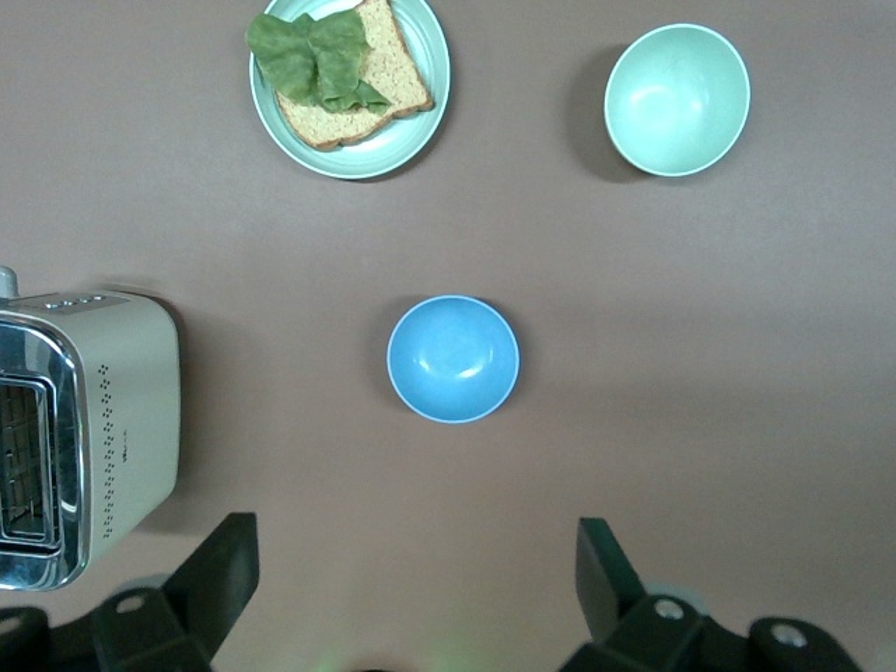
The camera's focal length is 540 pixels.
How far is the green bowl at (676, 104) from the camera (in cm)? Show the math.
Actual span: about 13.3 cm
Opposite edges: (605, 100), (749, 100)
Span in pixels = 749 - 605 = 144 px
Distance from the camera = focal length * actual span / span in pixels = 540 * 13.3 / 144 = 49.9 cm
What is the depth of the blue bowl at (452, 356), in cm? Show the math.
Actual span: about 14.0 cm
Opposite edges: (387, 359), (518, 359)
Span in pixels = 518 - 387 = 131 px
Distance from the camera = focal length * actual span / span in pixels = 540 * 14.0 / 131 = 57.7 cm
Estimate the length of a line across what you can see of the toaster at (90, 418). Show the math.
Actual span: about 25.9 cm
Opposite edges: (90, 291), (90, 562)
Span in pixels = 562 - 291 = 271 px
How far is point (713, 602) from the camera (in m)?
0.66
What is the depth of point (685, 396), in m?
0.61
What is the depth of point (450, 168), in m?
0.57
